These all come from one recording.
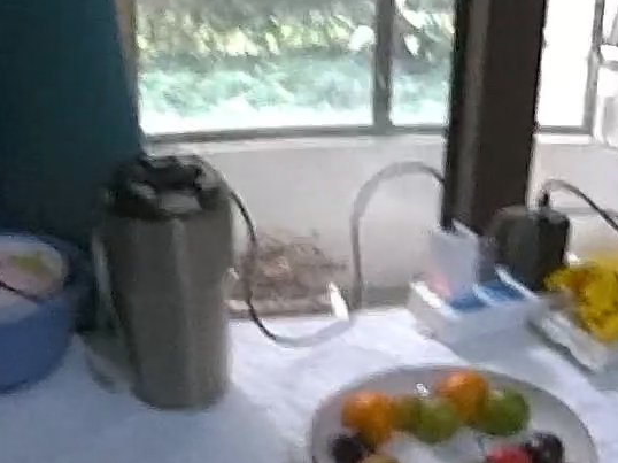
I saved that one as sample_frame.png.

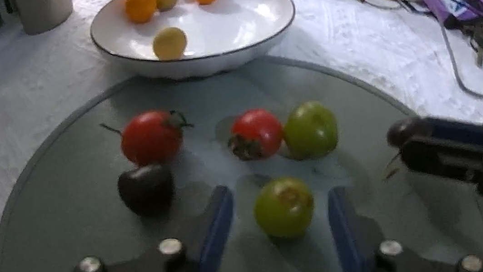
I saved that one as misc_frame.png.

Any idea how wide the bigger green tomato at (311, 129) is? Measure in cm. About 3.0 cm.
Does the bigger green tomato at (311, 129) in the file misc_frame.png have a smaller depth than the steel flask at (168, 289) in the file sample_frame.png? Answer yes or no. Yes.
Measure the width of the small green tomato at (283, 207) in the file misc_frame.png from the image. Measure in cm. About 2.7 cm.
